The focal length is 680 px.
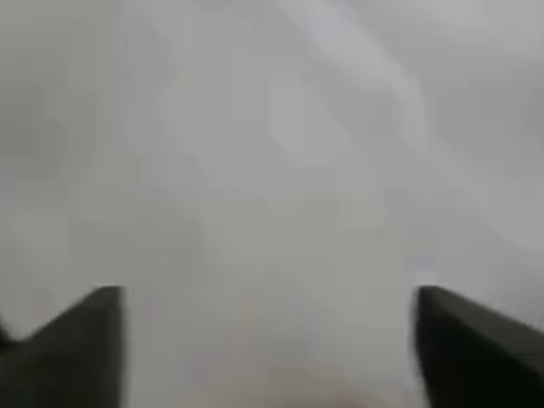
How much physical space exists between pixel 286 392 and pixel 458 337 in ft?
0.86

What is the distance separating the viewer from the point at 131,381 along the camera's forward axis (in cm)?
38.2

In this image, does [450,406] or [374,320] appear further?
[374,320]

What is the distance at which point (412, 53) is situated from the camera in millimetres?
284

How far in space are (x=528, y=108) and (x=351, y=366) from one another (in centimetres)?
14.0

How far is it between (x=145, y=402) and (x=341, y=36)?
0.23 metres

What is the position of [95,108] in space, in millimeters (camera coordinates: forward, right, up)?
(351, -93, 50)

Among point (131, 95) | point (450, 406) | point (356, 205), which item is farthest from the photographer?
point (131, 95)

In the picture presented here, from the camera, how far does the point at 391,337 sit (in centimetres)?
31.4

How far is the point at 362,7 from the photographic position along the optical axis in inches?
11.34

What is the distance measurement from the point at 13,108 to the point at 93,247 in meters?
0.09

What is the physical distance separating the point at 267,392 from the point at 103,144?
0.15m

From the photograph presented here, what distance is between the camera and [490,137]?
0.28 metres

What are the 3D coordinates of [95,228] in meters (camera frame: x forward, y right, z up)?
(0.368, -0.098, -0.013)

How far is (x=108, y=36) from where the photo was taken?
0.34 meters

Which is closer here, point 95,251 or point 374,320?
point 374,320

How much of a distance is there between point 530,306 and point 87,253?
226 mm

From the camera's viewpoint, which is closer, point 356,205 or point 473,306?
point 473,306

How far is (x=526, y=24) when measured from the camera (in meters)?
0.27

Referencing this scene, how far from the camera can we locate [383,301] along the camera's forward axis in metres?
0.31

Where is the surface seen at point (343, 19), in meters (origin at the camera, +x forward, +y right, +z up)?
(0.292, 0.030, 0.078)

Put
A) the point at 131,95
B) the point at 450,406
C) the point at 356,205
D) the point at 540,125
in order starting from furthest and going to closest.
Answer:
the point at 131,95 > the point at 356,205 > the point at 540,125 > the point at 450,406

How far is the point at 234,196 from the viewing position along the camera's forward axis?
0.33 meters
